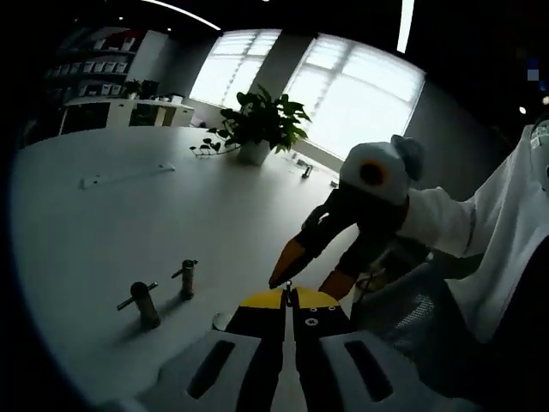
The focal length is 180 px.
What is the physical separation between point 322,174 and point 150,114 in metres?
3.77

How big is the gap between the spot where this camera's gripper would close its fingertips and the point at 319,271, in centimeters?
25.7

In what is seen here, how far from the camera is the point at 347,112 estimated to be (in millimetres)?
2067

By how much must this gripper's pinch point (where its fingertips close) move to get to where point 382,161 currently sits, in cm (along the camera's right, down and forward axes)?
(8.4, -10.2, 2.9)

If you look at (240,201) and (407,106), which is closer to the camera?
(240,201)

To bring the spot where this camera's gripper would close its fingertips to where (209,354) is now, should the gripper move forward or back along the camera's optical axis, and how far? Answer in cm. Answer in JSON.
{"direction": "back", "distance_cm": 7.0}

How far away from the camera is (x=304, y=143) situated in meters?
2.36

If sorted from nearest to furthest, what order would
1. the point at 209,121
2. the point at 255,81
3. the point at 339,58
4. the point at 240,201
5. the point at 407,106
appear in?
the point at 240,201, the point at 407,106, the point at 339,58, the point at 255,81, the point at 209,121

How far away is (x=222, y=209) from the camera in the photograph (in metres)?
0.40

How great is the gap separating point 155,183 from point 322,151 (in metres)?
2.22

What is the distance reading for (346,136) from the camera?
216.5 cm

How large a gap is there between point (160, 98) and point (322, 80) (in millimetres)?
2868

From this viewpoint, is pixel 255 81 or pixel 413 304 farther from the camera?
pixel 255 81

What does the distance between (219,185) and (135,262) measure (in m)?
0.34

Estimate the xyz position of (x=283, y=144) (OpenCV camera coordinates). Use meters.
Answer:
(-0.011, -0.286, 0.766)

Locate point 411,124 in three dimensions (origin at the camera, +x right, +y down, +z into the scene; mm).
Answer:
(1610, -1085, 1732)

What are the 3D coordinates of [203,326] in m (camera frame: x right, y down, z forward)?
(-0.099, 0.141, 0.168)

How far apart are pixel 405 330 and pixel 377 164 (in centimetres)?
24.7

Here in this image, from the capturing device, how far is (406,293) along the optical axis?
0.23 m

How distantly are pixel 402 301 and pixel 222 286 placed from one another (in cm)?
28.6

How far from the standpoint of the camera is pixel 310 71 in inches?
81.42

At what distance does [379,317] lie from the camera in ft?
0.78

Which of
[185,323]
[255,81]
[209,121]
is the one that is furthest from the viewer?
[209,121]

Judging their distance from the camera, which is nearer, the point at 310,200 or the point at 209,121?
the point at 310,200

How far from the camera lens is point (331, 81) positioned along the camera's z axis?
2.01 m

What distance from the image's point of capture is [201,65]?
273.7cm

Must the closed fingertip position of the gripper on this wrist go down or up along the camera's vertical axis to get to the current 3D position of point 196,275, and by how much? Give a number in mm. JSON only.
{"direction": "down", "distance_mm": 38}
